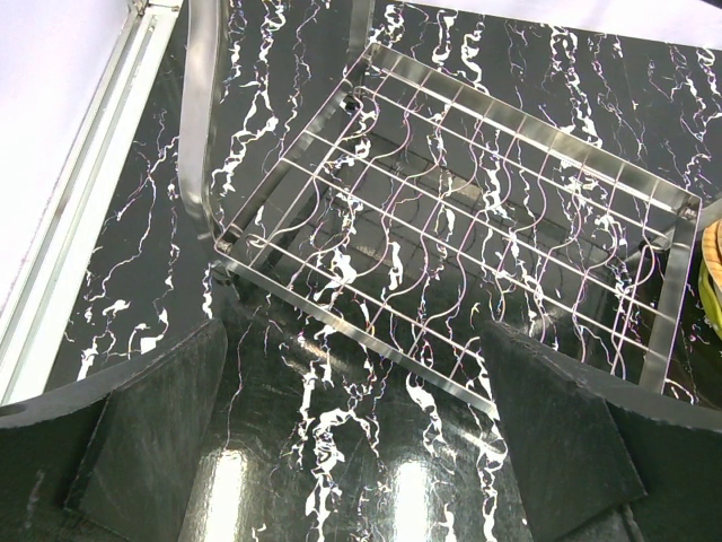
Prompt: Check whether the distance from the camera to the spot at pixel (254, 361) is below 0.87 m.
Response: yes

Prompt: Which is closer to where the photo was taken from, the spot at pixel (526, 84) or the spot at pixel (393, 252)?
Response: spot at pixel (393, 252)

Prompt: Okay, the spot at pixel (626, 25) versus the spot at pixel (584, 176): which one's closer to the camera?
Response: spot at pixel (584, 176)

Prompt: What is the true 3D distance from the spot at pixel (626, 25) to the spot at pixel (393, 252)? [metres]
Response: 0.502

